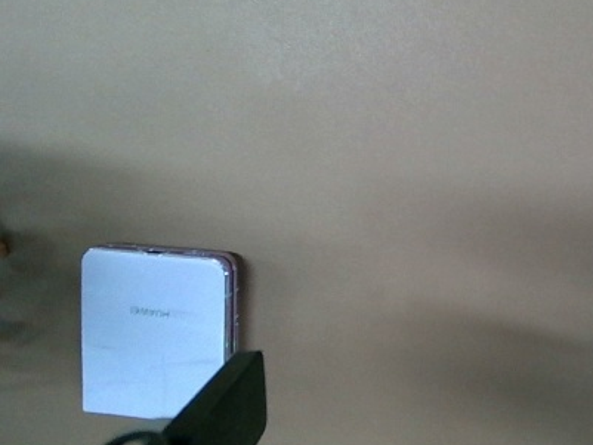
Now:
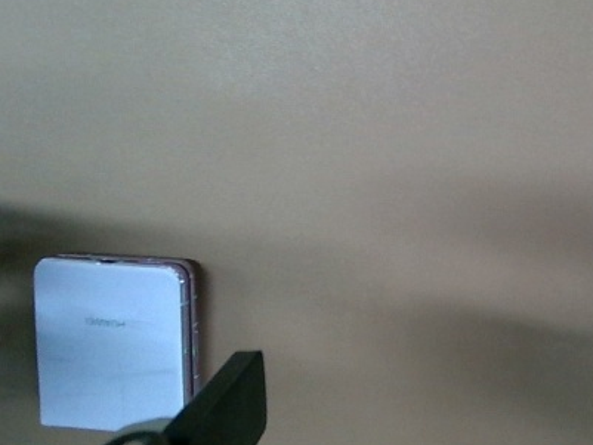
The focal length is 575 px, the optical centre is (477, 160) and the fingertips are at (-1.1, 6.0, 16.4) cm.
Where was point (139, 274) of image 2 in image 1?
[185, 265]
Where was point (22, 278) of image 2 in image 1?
[68, 267]
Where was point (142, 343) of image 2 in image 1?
[185, 334]
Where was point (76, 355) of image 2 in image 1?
[120, 343]
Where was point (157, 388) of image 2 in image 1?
[198, 378]
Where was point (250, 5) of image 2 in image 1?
[300, 4]
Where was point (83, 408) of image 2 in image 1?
[125, 396]
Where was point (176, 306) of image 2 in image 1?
[220, 298]
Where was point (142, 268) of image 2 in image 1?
[188, 259]
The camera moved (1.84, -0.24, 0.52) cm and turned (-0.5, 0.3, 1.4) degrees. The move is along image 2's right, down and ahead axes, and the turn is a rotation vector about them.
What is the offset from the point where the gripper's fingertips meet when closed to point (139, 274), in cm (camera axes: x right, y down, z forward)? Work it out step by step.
Match in image 1: (185, 265)
Lens distortion: small
Corrected for the turn = (185, 265) rotated by (0.5, -0.3, -1.4) degrees = (184, 267)
Shift in x = 184 - 139 = 45 px
Pixels from centre = 184 - 477 = -293 px
Depth = (focal length * move right - pixels from centre * move ahead) / shift = (575 * 1.84 - (-293) * 0.52) / 45 = (1058 - (-152.36)) / 45 = 1210.36 / 45 = 26.9 cm
Right of the camera: about -16.0 cm
Down from the camera: about 5.4 cm
Offset = (right, down, depth) - fingertips = (-16.0, 5.4, 26.9) - (-1.1, 6.0, 16.4) = (-14.9, -0.6, 10.5) cm
Would closing now pinch that exact spot? no
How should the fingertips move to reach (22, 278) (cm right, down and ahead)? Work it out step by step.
Match in image 1: (68, 267)
Lens distortion: small
Corrected for the turn = (68, 267) rotated by (0.5, -0.3, -1.4) degrees = (67, 272)
Shift in x = 67 - 22 = 45 px
Pixels from centre = 67 - 477 = -410 px
Depth = (focal length * move right - pixels from centre * move ahead) / shift = (575 * 1.84 - (-410) * 0.52) / 45 = (1058 - (-213.2)) / 45 = 1271.2 / 45 = 28.2 cm
Right of the camera: about -22.6 cm
Down from the camera: about 5.9 cm
Offset = (right, down, depth) - fingertips = (-22.6, 5.9, 28.2) - (-1.1, 6.0, 16.4) = (-21.5, -0.1, 11.8) cm
Would closing now pinch that exact spot? no
